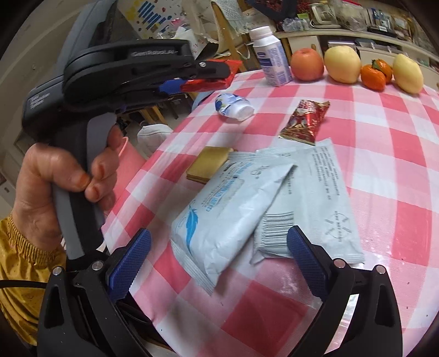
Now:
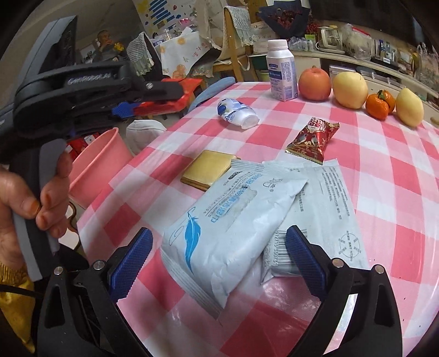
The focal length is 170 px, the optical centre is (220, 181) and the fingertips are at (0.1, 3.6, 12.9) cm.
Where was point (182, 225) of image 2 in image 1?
[184, 216]
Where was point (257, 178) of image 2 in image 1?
[247, 168]
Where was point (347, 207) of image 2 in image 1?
[337, 187]
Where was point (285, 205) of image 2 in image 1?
[270, 189]
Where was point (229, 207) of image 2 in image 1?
[220, 197]
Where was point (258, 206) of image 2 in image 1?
[244, 193]
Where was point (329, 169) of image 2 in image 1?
[320, 149]
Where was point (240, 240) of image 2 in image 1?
[228, 225]
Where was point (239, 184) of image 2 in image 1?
[231, 175]
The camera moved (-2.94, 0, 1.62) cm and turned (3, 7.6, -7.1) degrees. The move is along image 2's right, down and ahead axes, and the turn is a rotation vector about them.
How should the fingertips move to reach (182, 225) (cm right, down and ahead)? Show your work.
Match in image 1: (184, 216)
Lens distortion: small
With the camera's turn undone = (184, 216) rotated by (-3, -7.6, 7.1) degrees = (154, 221)
Shift in x = 154 - 182 = -28 px
Pixels from centre = 154 - 220 = -66 px
Depth = (focal length · move right - pixels from centre · move ahead) / shift = (170 · (-2.94) - (-66) · 1.62) / (-28) = (-499.8 - (-106.92)) / (-28) = -392.88 / (-28) = 14.0 cm
Right of the camera ≈ -3.3 cm
Down from the camera ≈ 3.7 cm
From the fingertips = (right, down, depth) - fingertips = (-3.3, 3.7, 14.0) - (0.1, 3.6, 12.9) = (-3.4, 0.1, 1.1) cm
Would the fingertips close on that exact spot? maybe
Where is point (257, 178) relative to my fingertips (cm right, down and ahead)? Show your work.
Match in image 1: (247, 168)
Lens distortion: small
With the camera's turn undone = (247, 168) rotated by (-3, -7.6, 7.1) degrees = (225, 179)
Shift in x = 225 - 257 = -32 px
Pixels from centre = 225 - 220 = 5 px
Depth = (focal length · move right - pixels from centre · move ahead) / shift = (170 · (-2.94) - 5 · 1.62) / (-32) = (-499.8 - 8.1) / (-32) = -507.9 / (-32) = 15.9 cm
Right of the camera = (x - centre x) · depth / focal length = (257 - 220) · 15.9 / 170 = 3.5 cm
Down from the camera = (y - centre y) · depth / focal length = (178 - 181) · 15.9 / 170 = -0.3 cm
From the fingertips = (right, down, depth) - fingertips = (3.5, -0.3, 15.9) - (0.1, 3.6, 12.9) = (3.4, -3.9, 3.0) cm
Would the fingertips close on that exact spot? no
